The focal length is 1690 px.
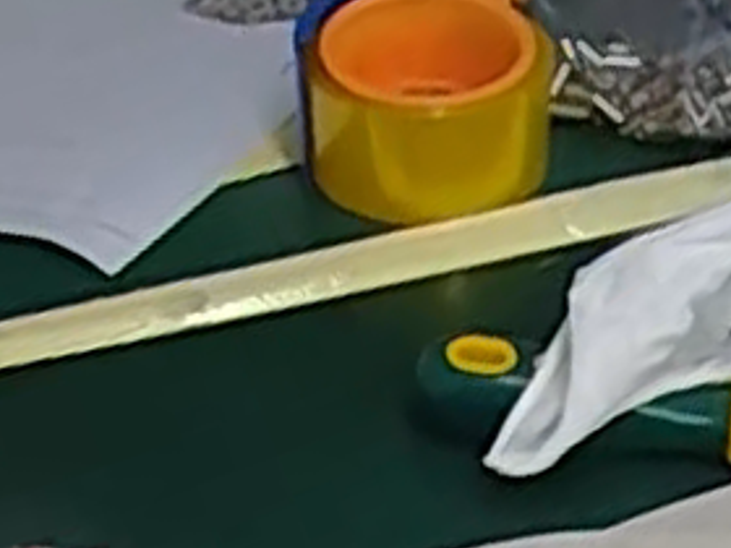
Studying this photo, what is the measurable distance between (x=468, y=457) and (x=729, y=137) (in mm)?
214

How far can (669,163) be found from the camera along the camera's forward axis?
64.5cm

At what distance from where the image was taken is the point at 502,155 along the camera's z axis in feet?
2.062

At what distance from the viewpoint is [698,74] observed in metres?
0.662

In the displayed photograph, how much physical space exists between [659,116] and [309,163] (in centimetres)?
13.7

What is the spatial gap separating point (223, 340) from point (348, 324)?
0.145ft

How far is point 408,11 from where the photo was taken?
0.655 meters

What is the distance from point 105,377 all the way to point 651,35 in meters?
0.271

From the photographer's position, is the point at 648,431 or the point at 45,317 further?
the point at 45,317

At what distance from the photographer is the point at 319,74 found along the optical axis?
0.626 metres

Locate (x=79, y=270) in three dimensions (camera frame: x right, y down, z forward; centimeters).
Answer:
(-10.0, -0.1, 59.8)

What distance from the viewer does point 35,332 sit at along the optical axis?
572 millimetres

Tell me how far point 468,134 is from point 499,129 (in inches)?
0.48

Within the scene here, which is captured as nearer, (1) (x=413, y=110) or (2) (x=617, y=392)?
(2) (x=617, y=392)

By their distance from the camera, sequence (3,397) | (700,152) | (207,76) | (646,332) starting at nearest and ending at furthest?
1. (646,332)
2. (3,397)
3. (700,152)
4. (207,76)

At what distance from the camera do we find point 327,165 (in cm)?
64.7

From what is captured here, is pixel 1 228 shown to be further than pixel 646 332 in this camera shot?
Yes

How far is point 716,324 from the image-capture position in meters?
0.510

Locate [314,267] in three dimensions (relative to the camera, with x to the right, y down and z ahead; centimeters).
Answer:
(-1.8, -0.2, 60.1)

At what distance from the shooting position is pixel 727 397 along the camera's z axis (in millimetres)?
507

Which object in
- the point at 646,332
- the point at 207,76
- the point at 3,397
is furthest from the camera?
the point at 207,76

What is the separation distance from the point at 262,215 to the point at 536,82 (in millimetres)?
116

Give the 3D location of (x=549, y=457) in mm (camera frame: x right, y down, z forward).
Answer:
(54, 54, 497)
